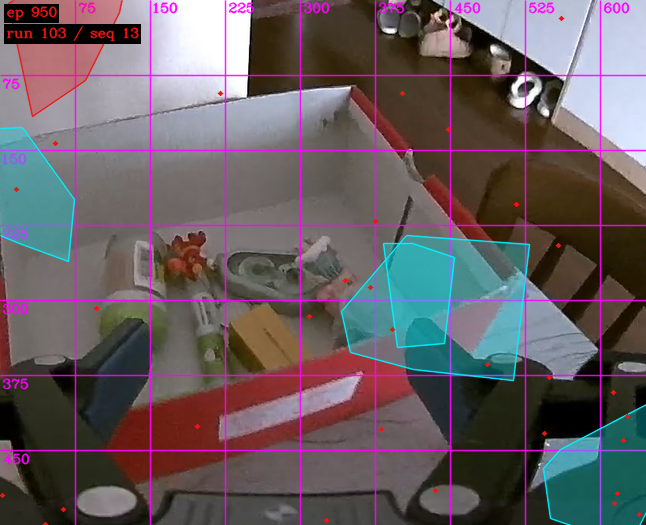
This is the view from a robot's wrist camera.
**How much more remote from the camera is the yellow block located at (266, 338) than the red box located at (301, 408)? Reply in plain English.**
The range offset of the yellow block located at (266, 338) beyond the red box located at (301, 408) is 1.8 inches.

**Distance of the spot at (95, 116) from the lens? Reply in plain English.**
The depth at the spot at (95, 116) is 45.6 inches.

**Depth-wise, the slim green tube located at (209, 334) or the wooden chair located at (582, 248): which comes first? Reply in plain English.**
The slim green tube located at (209, 334) and the wooden chair located at (582, 248) differ in depth, and the closer of them is the slim green tube.

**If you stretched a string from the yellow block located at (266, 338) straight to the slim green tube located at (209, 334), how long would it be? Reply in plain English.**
distance from the yellow block located at (266, 338) to the slim green tube located at (209, 334) is roughly 1.5 inches

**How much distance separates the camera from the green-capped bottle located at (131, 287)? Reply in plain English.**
The distance from the camera to the green-capped bottle located at (131, 287) is 13.4 inches.

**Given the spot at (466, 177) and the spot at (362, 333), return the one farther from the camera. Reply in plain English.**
Of the pair the spot at (466, 177) and the spot at (362, 333), the one farther out is the spot at (466, 177).

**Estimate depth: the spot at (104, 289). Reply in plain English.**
The photo places the spot at (104, 289) at a depth of 13.8 inches.

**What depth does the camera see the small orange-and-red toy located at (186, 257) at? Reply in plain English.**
The small orange-and-red toy located at (186, 257) lies at roughly 15.2 inches from the camera.

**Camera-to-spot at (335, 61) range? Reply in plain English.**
The z-distance from the camera to the spot at (335, 61) is 82.6 inches.

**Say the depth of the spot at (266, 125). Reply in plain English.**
The estimated depth of the spot at (266, 125) from the camera is 16.1 inches.

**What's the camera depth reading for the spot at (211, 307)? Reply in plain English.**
Looking through the camera, the spot at (211, 307) is about 14.7 inches away.

